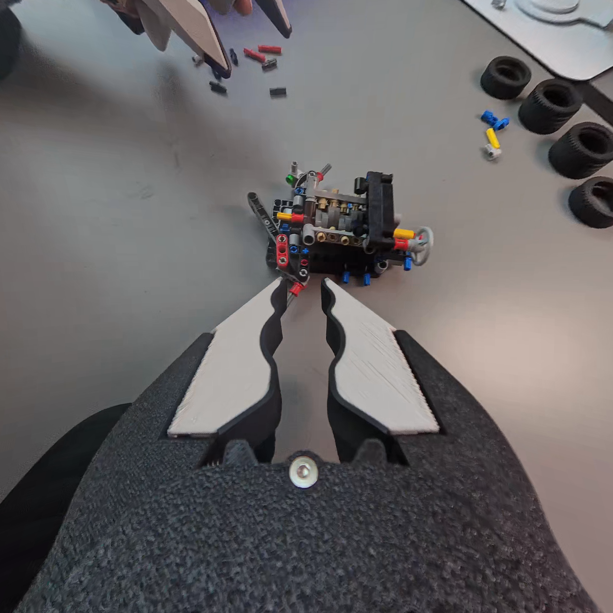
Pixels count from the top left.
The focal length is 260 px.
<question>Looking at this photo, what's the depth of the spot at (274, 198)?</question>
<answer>Roughly 0.216 m from the viewpoint.</answer>
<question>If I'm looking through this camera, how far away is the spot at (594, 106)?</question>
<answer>Roughly 0.264 m.</answer>
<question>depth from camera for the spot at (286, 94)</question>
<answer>0.252 m from the camera.</answer>
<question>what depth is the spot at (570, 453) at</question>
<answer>Around 0.167 m.</answer>
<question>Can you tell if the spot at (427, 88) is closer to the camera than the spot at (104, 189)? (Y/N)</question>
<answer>N</answer>
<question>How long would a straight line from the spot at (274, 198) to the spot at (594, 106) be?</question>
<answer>About 0.345 m apart.</answer>
